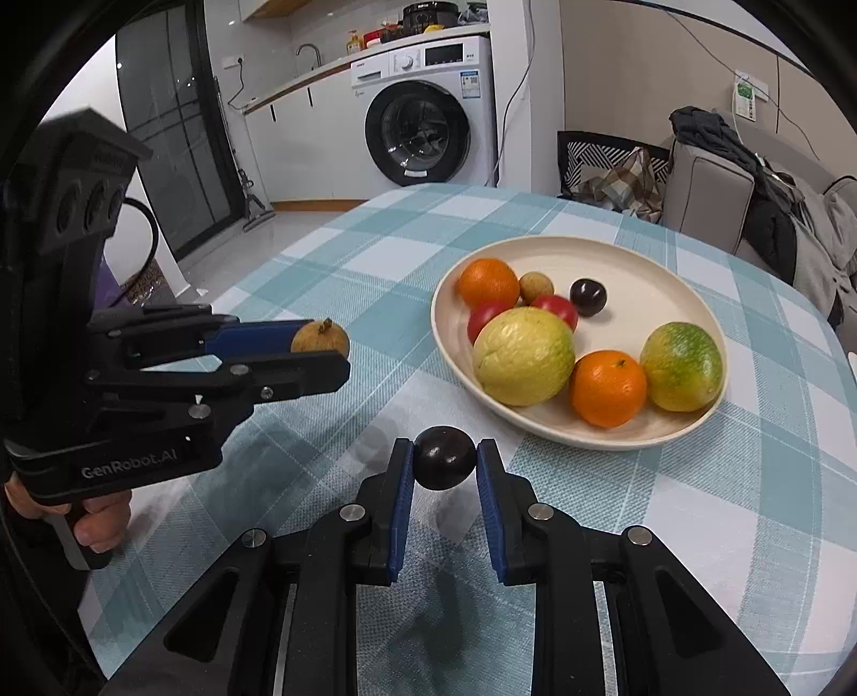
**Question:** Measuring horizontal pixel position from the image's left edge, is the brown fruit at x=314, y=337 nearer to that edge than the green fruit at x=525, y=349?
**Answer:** yes

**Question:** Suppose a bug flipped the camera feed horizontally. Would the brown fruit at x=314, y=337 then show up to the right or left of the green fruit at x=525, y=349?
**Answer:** right

